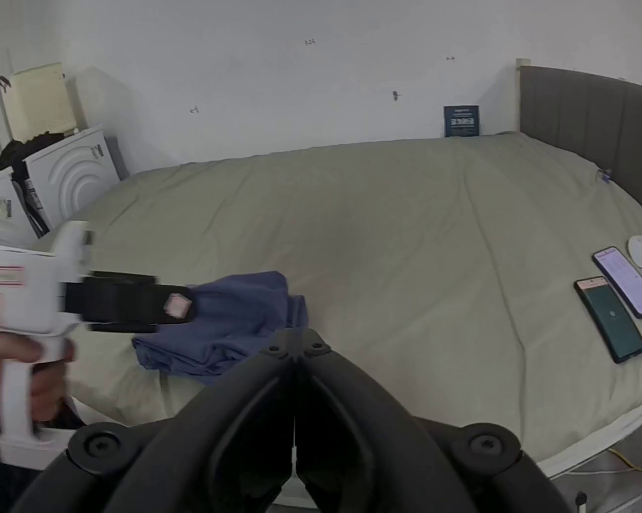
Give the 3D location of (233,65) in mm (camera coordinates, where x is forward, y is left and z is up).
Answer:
(1029, 388, 864)

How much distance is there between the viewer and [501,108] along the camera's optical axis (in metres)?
1.002

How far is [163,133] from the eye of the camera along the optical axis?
4.142 ft

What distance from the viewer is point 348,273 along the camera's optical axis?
46.2 cm

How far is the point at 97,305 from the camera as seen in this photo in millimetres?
172

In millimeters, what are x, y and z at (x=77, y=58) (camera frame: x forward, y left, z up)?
(971, 1525, 1185)

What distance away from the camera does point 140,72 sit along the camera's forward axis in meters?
1.049

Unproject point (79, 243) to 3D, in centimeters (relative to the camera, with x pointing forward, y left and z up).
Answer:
(18.8, 21.5, 0.3)

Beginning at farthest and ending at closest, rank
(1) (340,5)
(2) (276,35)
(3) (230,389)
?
(2) (276,35), (1) (340,5), (3) (230,389)

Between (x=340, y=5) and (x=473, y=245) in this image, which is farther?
(x=340, y=5)

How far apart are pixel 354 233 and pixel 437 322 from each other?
0.252 metres

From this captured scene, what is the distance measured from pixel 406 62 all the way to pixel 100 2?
5.689ft

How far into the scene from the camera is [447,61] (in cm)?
92.9

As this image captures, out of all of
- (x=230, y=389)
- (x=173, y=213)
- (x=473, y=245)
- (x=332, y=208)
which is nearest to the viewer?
(x=230, y=389)

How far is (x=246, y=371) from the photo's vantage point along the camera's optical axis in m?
0.082

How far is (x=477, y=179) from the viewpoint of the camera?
0.650 m

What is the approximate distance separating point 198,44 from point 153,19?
1.093ft

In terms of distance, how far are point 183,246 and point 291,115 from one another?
860mm

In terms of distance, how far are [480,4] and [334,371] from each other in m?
1.445

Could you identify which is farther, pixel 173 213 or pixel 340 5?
pixel 340 5

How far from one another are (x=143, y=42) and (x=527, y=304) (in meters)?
1.787

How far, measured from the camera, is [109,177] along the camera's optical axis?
124.6 centimetres

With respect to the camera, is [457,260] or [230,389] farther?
[457,260]
